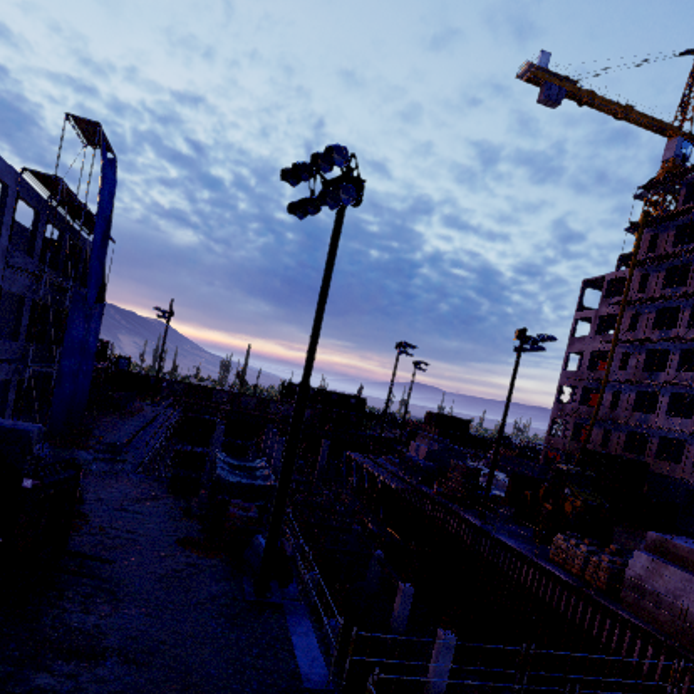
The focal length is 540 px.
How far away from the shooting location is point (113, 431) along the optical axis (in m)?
34.7

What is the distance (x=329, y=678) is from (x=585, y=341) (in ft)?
194

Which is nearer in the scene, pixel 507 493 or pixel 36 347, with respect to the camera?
pixel 36 347

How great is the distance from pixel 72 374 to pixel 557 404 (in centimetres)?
5274

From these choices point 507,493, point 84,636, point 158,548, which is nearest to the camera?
point 84,636

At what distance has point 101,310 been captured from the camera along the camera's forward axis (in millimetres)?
34065

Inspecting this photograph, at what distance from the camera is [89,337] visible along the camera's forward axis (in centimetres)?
3216

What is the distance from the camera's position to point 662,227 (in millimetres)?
55330

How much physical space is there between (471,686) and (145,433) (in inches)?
1029

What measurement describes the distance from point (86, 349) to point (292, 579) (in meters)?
22.8

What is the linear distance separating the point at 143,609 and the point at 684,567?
57.9 ft

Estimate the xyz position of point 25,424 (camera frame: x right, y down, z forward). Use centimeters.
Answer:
(-1016, 255, 1667)

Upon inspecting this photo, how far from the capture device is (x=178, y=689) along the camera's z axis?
8.80m

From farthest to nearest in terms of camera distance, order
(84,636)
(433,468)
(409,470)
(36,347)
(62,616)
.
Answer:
(409,470) > (433,468) > (36,347) > (62,616) > (84,636)

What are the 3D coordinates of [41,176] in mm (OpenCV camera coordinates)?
(-13033, -7013, 23916)

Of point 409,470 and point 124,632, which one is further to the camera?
point 409,470

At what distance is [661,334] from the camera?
169ft

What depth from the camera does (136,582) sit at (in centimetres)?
1302

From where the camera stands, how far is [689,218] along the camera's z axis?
52324mm

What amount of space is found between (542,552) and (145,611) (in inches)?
804

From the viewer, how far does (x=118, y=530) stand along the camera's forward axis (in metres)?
16.5

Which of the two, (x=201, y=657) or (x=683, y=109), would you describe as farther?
(x=683, y=109)

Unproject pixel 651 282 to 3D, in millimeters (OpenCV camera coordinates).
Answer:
(30027, -5948, 54655)
